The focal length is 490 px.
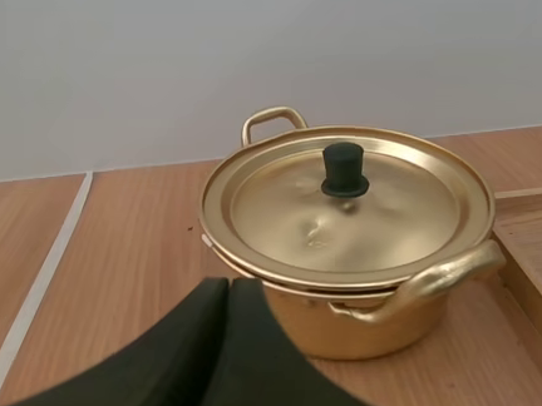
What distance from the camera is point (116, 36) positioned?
0.43 meters

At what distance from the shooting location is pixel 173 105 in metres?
0.47

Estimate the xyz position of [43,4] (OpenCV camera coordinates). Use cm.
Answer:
(-19.3, -16.9, 40.7)

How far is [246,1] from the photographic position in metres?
0.42

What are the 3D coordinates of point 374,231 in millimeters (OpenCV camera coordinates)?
(54, 15, 255)

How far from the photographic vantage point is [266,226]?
0.894ft

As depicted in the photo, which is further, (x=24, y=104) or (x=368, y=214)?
(x=24, y=104)

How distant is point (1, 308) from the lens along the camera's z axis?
0.34 meters

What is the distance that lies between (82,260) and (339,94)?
0.899 ft

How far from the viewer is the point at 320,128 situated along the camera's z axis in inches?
14.00

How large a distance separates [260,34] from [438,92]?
0.19m

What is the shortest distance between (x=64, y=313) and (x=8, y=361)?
0.139ft

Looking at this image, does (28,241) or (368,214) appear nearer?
(368,214)

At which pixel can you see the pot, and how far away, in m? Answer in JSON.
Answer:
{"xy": [356, 323], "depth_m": 0.242}

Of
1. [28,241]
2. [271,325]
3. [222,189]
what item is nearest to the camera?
[271,325]

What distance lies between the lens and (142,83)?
0.45m

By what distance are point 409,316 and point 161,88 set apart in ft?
1.03

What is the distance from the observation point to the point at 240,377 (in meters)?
0.07
